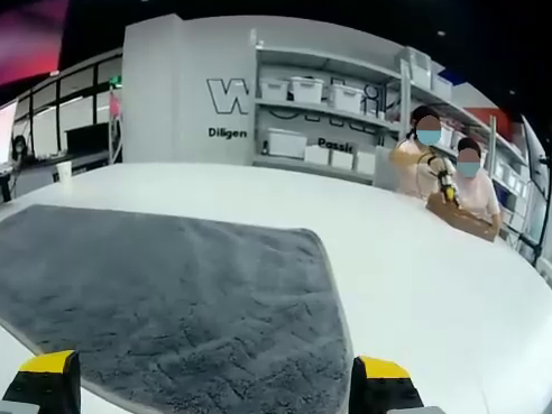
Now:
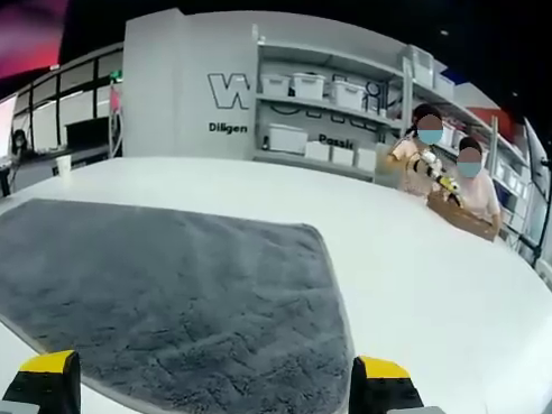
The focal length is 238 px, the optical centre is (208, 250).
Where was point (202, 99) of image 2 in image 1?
[201, 104]
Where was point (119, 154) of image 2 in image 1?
[119, 160]
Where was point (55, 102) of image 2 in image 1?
[55, 108]
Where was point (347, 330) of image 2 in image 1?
[346, 333]
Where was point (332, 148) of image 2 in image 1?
[331, 152]
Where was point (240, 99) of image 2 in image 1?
[239, 104]
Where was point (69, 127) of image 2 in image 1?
[69, 133]
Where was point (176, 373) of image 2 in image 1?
[177, 377]
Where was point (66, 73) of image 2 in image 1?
[66, 79]
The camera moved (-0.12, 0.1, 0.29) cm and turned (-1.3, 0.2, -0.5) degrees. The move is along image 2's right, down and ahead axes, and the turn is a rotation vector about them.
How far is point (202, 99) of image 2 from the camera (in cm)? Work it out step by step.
In image 1: (201, 104)
Lens distortion: too large to triangulate
Estimated depth ~ 243.7 cm
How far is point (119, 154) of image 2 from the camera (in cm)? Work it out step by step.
In image 1: (119, 160)
Lens distortion: too large to triangulate
Estimated depth ~ 276.4 cm
